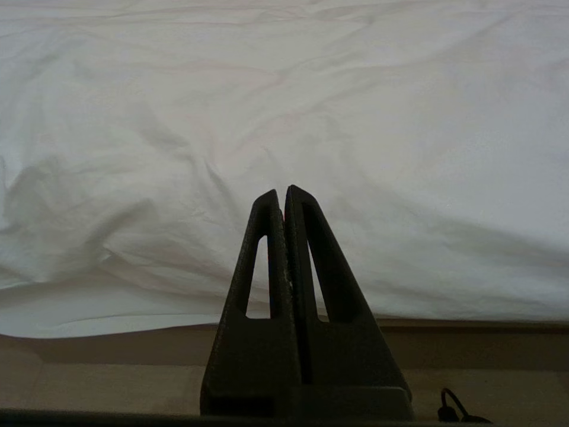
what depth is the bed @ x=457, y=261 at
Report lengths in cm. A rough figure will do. 38 centimetres
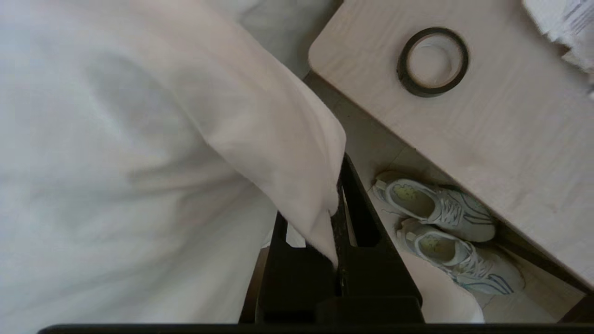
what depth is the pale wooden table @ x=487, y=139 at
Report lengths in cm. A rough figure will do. 30 centimetres
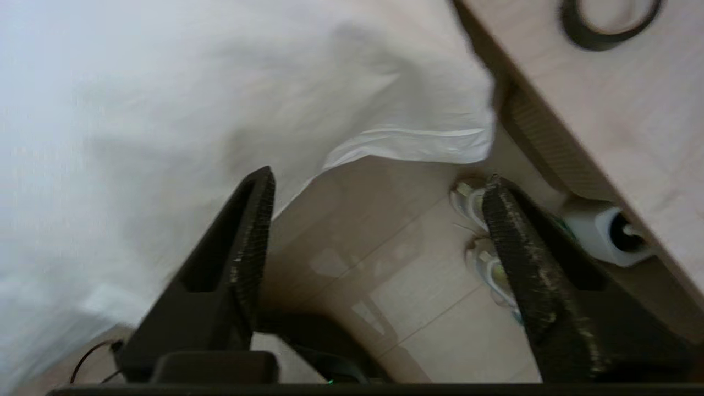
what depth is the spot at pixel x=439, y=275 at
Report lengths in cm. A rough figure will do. 88 centimetres
